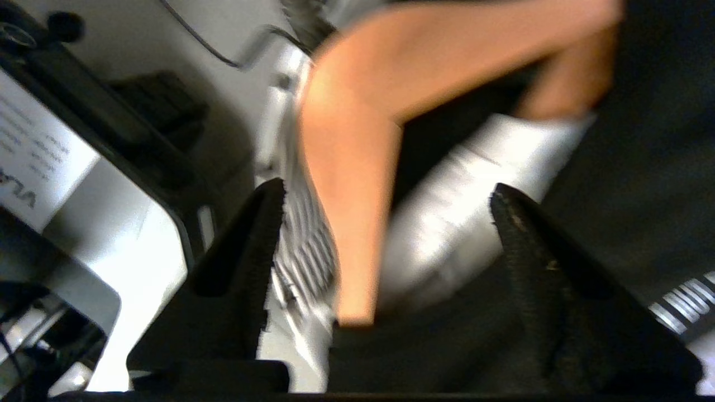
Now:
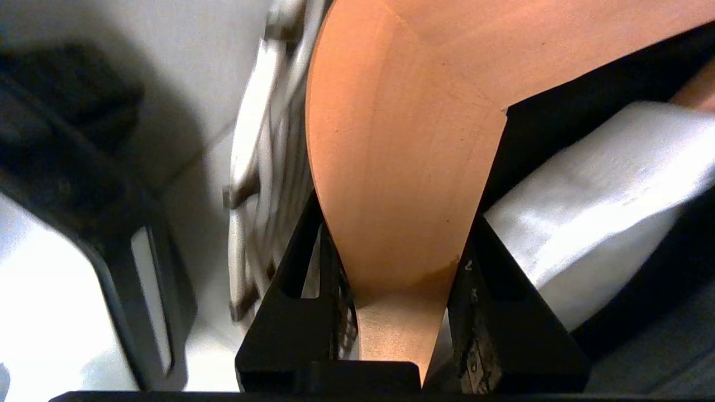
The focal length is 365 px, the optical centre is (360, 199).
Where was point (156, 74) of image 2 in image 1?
[217, 93]
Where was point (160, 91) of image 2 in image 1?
[220, 106]
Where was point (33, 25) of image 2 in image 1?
[133, 61]
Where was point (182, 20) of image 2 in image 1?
[238, 51]
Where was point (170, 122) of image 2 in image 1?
[227, 131]
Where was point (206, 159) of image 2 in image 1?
[255, 160]
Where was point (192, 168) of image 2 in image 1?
[244, 168]
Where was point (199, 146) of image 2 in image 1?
[249, 150]
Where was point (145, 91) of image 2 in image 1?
[209, 107]
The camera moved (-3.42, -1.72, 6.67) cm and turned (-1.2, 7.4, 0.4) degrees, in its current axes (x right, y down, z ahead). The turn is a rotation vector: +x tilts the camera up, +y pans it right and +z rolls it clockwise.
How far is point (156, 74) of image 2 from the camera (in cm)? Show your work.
In image 1: (217, 93)
Lens distortion: small
Corrected for the turn = (217, 93) rotated by (1.2, -7.4, -0.4) degrees = (157, 79)
Parallax in y = 79 - 74 = 5 px, too small to triangulate
Estimated depth ≈ 36.4 cm
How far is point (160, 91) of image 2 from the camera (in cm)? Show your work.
In image 1: (220, 106)
Lens distortion: small
Corrected for the turn = (220, 106) rotated by (1.2, -7.4, -0.4) degrees = (161, 93)
Parallax in y = 93 - 91 = 2 px, too small to triangulate
Estimated depth ≈ 36.9 cm
